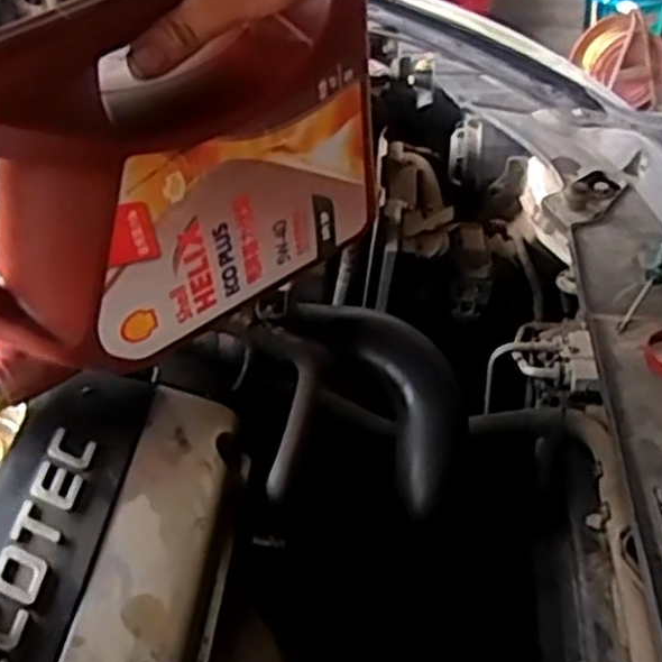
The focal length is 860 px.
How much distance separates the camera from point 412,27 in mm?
974

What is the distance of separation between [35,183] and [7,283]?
0.066 m

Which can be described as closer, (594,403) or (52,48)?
(52,48)

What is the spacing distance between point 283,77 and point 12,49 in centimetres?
15.0

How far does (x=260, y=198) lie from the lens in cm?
53.1

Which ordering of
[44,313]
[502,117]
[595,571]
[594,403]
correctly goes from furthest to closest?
[502,117] > [594,403] > [595,571] > [44,313]

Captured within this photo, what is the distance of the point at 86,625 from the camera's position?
47.1cm

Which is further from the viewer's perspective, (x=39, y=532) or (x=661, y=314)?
(x=661, y=314)

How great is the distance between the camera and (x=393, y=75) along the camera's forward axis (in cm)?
98.9

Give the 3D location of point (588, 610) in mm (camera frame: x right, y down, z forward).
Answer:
(183, 198, 615)

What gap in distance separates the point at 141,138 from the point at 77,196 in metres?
0.047

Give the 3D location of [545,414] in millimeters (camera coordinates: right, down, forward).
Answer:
(183, 71, 732)

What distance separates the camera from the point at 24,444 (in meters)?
0.540

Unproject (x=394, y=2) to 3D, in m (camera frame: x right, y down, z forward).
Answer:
(0.073, -0.381, 0.977)

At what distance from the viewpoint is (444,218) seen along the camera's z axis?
83.3 cm

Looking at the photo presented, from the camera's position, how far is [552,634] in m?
0.624

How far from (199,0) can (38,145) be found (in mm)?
112

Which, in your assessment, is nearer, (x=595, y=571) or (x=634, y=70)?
(x=595, y=571)

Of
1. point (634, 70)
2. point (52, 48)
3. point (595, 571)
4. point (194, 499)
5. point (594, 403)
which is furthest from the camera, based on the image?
point (634, 70)

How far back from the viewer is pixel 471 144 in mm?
911

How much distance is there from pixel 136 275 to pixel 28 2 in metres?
0.674

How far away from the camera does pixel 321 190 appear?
1.849 feet

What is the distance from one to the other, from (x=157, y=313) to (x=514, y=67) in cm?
58.2
